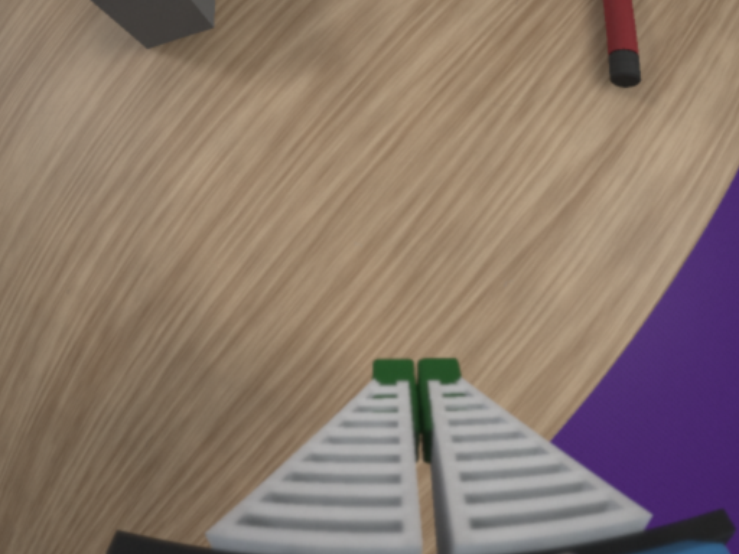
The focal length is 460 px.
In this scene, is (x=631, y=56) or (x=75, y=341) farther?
(x=75, y=341)

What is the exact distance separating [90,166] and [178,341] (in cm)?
10.4

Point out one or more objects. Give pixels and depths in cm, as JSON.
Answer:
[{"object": "marker", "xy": [617, 2], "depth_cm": 16.2}]

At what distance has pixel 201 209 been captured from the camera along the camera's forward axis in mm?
196

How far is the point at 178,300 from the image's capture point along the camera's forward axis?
19.7 cm

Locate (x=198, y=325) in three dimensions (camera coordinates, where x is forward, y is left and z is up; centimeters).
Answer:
(19.5, 7.7, -2.2)

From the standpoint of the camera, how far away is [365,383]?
18.7 cm

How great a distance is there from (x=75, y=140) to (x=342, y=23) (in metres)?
0.154

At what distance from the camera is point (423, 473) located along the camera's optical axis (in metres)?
0.184

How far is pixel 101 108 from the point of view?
0.204 meters

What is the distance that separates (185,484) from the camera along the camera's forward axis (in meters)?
0.196

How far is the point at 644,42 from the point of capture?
17.4 centimetres

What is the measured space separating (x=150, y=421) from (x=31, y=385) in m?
0.088

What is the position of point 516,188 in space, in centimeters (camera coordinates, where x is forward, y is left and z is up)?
(18.1, -6.1, 3.7)

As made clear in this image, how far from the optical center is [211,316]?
195 millimetres

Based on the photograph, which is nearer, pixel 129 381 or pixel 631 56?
pixel 631 56

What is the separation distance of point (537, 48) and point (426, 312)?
129 millimetres
